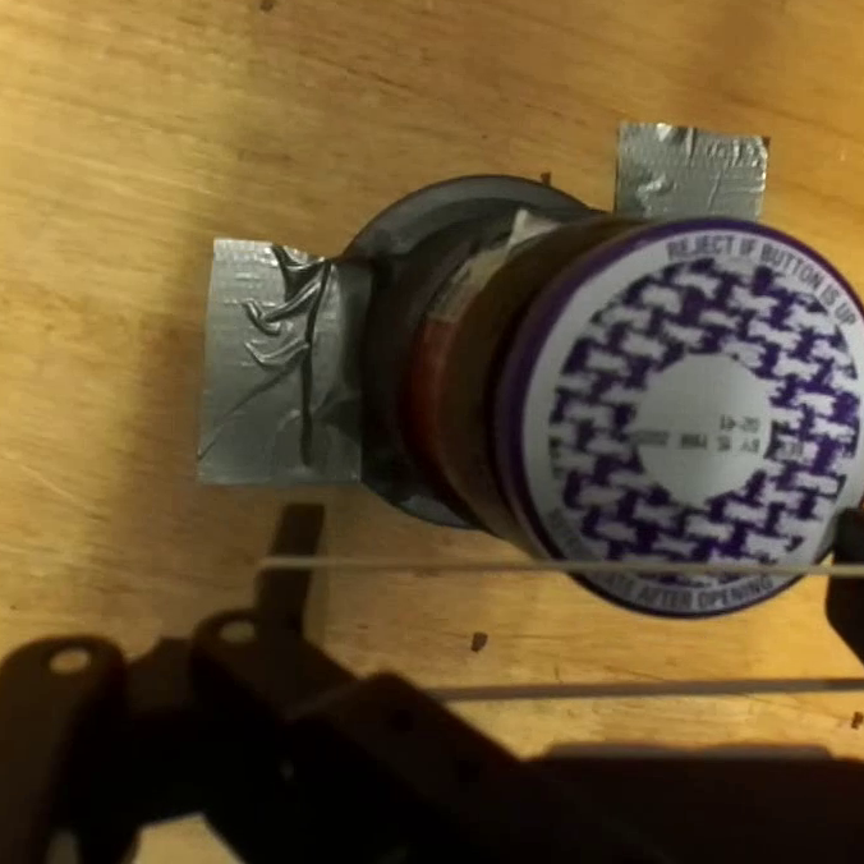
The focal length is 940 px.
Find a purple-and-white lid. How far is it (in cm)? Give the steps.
Position in the image: (689, 401)
Opposite edges: (692, 220), (692, 560)
Apparent size = 560 - 220 = 340 px
Real size ≈ 5.3 cm
Depth = focal length * real size / apparent size = 940 * 5.3 / 340 = 14.7 cm
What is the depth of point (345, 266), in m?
0.266
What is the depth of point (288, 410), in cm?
27.0
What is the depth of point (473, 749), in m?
0.087
